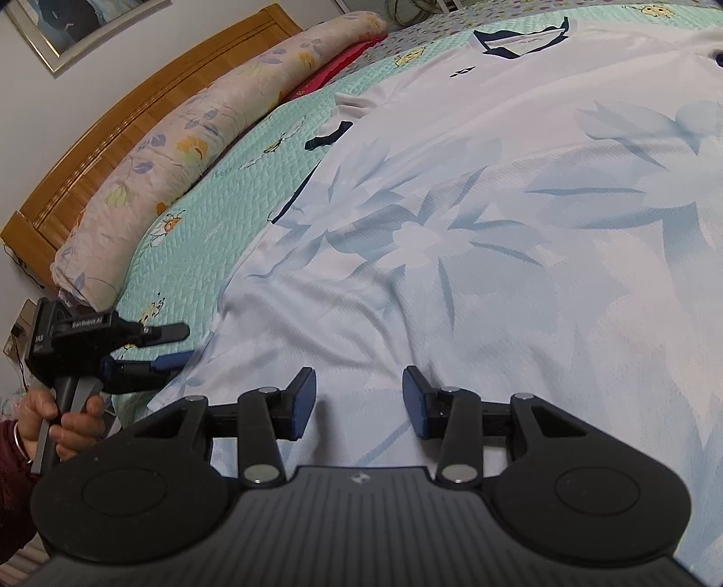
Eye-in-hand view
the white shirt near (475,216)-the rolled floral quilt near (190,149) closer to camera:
The white shirt
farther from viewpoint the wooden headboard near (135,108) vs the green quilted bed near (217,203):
The wooden headboard
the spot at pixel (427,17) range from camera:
1720mm
